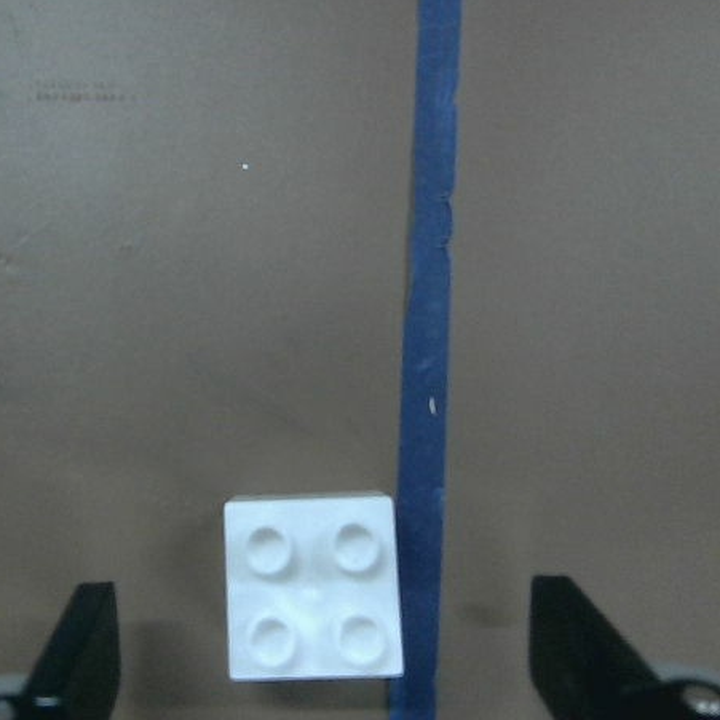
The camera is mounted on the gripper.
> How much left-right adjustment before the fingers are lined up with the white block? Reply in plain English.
Lining my fingers up with the white block takes a sideways move of 0.3 cm left.
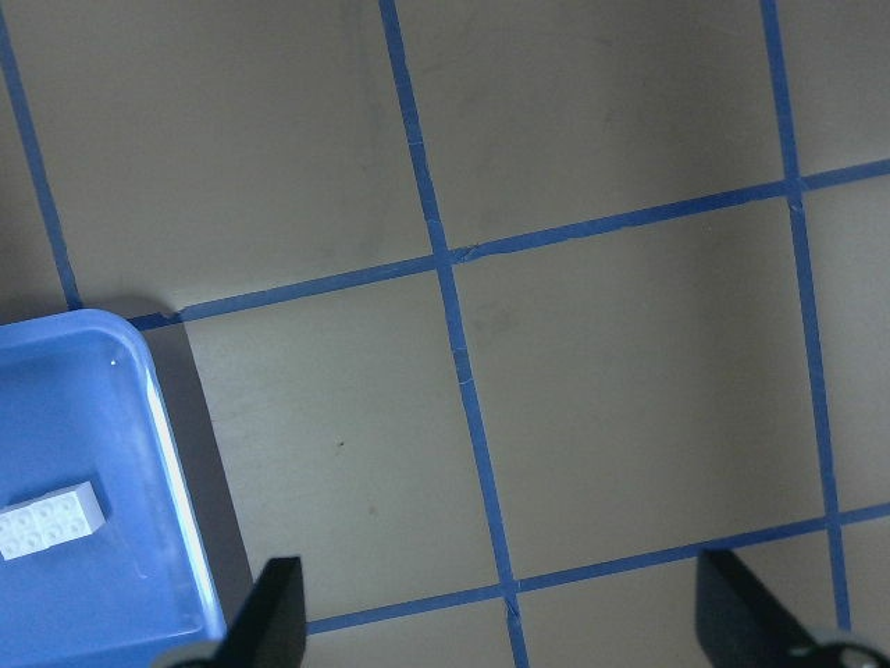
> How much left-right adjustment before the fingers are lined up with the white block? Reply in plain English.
Lining my fingers up with the white block takes a sideways move of 26.8 cm left.
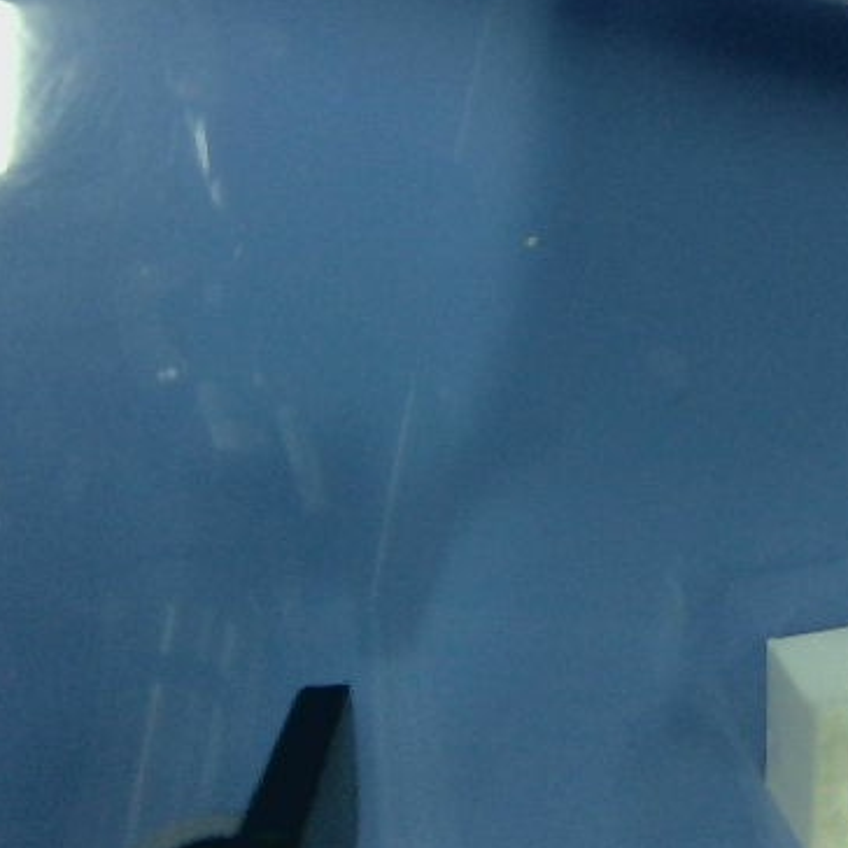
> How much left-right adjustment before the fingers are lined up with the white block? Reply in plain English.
Lining my fingers up with the white block takes a sideways move of 3.7 cm right.
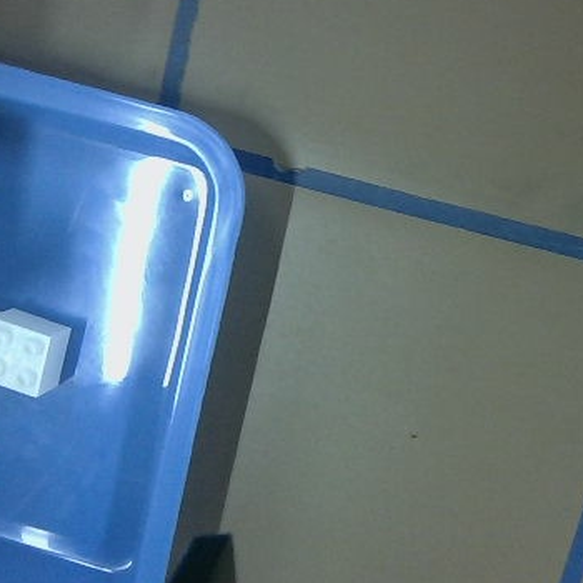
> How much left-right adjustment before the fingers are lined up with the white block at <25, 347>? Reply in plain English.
Lining my fingers up with the white block at <25, 347> takes a sideways move of 19.3 cm left.
